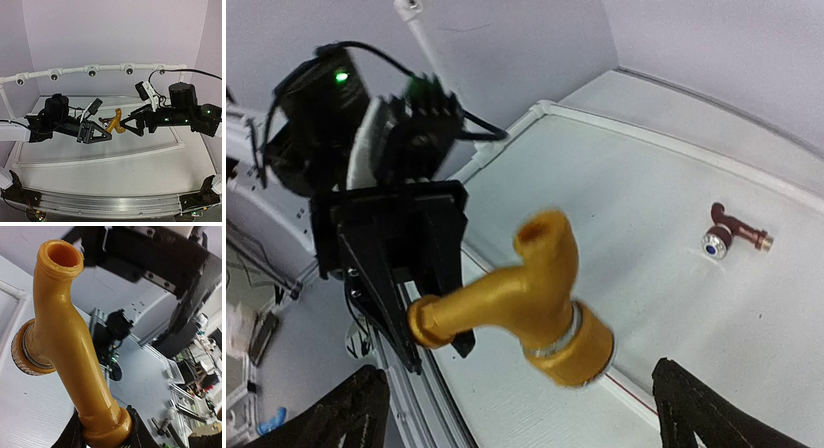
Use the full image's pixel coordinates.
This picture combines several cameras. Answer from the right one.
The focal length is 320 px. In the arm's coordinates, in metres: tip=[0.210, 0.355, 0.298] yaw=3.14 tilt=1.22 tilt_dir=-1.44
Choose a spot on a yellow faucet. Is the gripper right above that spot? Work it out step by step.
Yellow faucet: pixel (525, 289)
Where the gripper would land: (609, 435)
Error right in the picture ≈ 0.004 m
Error up in the picture ≈ 0.029 m
Picture right, in the arm's axes = (cos(yaw), sin(yaw)) = (cos(3.14), sin(3.14)) = (-1.000, 0.002)
Picture up, in the arm's axes = (-sin(yaw), cos(yaw)) = (-0.002, -1.000)
Move = error right × picture right + error up × picture up = 0.004 × (-1.000, 0.002) + 0.029 × (-0.002, -1.000) = (-0.004, -0.029) m
New position = tip + move = (0.210, 0.355) + (-0.004, -0.029) = (0.206, 0.326) m
Distance to move = √((-0.004)² + (-0.029)²) = 0.029 m
Lined up (within 0.02 m)? 0.029 ≥ 0.02, so no
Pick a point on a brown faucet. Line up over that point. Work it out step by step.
Brown faucet: pixel (731, 238)
Where the gripper would land: (609, 435)
Error right in the picture ≈ 0.204 m
Error up in the picture ≈ 0.203 m
Picture right, in the arm's axes = (cos(yaw), sin(yaw)) = (cos(3.14), sin(3.14)) = (-1.000, 0.002)
Picture up, in the arm's axes = (-sin(yaw), cos(yaw)) = (-0.002, -1.000)
Move = error right × picture right + error up × picture up = 0.204 × (-1.000, 0.002) + 0.203 × (-0.002, -1.000) = (-0.204, -0.203) m
New position = tip + move = (0.210, 0.355) + (-0.204, -0.203) = (0.006, 0.152) m
Distance to move = √((-0.204)² + (-0.203)²) = 0.288 m
Lined up before moving (within 0.02 m)? 0.288 ≥ 0.02, so no
